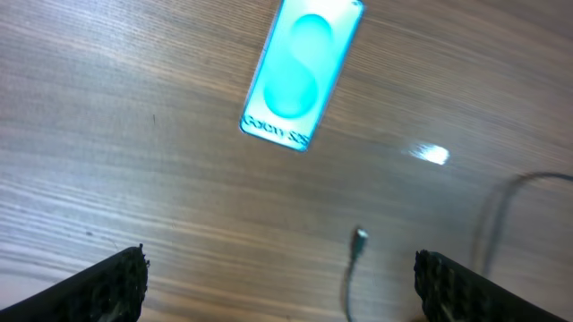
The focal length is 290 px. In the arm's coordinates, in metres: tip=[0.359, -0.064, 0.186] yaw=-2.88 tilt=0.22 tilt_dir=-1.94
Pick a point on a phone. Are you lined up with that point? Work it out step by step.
Phone: pixel (311, 34)
Spot straight below the gripper: (260, 140)
Offset right in the image ≈ 0.046 m
Offset up in the image ≈ 0.096 m
Image right, in the arm's axes = (cos(yaw), sin(yaw)) = (cos(-2.88), sin(-2.88)) = (-0.966, -0.259)
Image up, in the arm's axes = (-sin(yaw), cos(yaw)) = (0.259, -0.966)
Move = offset right × image right + offset up × image up = 0.046 × (-0.966, -0.259) + 0.096 × (0.259, -0.966) = (-0.020, -0.105) m
Target = tip + move = (0.359, -0.064) + (-0.020, -0.105) = (0.339, -0.169) m
Distance to move = √((-0.020)² + (-0.105)²) = 0.107 m
Lined up (within 0.02 m)? 0.107 ≥ 0.02, so no
